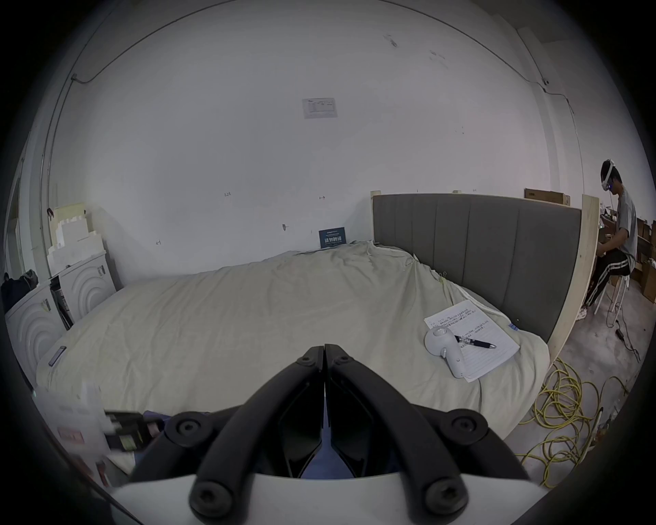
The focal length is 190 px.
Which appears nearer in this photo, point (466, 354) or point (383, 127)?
point (466, 354)

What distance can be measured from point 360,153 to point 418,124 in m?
0.595

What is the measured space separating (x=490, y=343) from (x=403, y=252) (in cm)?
56.4

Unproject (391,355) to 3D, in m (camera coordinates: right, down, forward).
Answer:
(0.133, 0.195, 0.368)

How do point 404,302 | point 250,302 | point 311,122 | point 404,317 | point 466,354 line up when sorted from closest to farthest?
point 466,354, point 404,317, point 404,302, point 250,302, point 311,122

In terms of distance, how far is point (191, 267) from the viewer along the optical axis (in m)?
1.179

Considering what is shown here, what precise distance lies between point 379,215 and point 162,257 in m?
1.563

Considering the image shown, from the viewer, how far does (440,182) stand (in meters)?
1.336

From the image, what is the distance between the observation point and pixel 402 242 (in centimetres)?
87.1

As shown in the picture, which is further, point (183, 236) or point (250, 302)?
point (183, 236)

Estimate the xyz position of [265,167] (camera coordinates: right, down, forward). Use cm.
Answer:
(-40.2, -60.7, 110.3)

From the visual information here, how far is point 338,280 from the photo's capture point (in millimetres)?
740

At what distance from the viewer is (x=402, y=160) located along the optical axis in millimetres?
1235

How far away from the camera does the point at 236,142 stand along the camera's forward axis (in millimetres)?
1010

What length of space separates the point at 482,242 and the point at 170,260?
1741 millimetres

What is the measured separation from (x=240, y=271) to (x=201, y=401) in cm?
81.5

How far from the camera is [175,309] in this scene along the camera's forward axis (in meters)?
0.630

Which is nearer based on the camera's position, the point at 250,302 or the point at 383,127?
the point at 250,302

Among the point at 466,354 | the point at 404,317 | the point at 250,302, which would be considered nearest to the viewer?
the point at 466,354

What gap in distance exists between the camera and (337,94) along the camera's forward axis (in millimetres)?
1013

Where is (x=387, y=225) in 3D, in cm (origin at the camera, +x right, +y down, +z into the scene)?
(32.2, -20.1, 100.4)

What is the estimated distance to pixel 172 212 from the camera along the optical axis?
104.5 cm

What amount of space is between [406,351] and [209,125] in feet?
5.179
